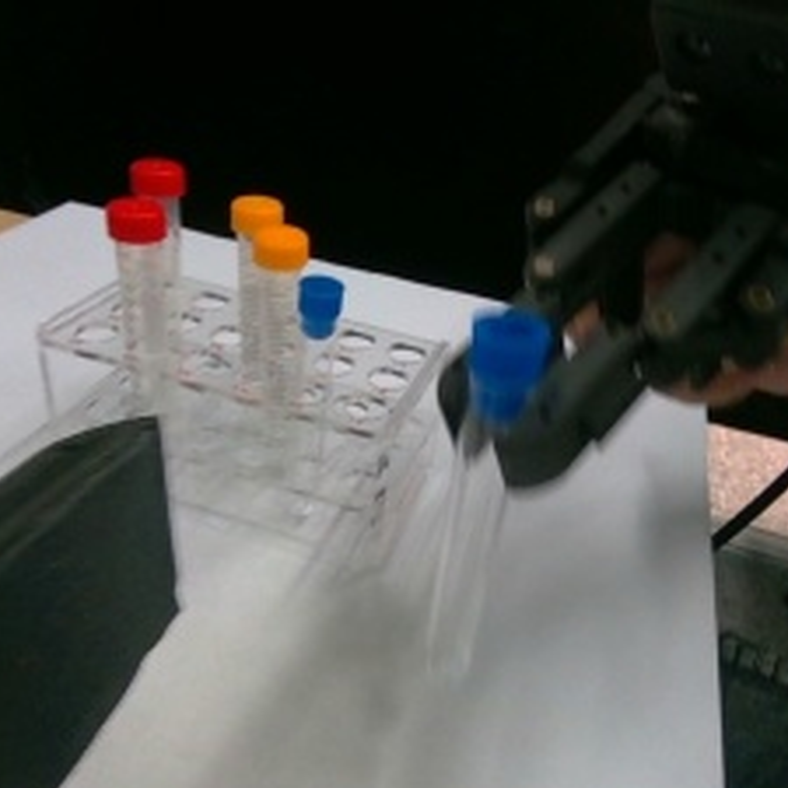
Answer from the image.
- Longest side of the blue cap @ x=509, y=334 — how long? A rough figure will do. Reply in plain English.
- around 0.02 metres
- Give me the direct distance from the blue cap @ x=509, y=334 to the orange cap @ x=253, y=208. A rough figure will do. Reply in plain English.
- 0.20 metres
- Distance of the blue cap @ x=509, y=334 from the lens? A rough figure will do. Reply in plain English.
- It's 0.16 metres away.
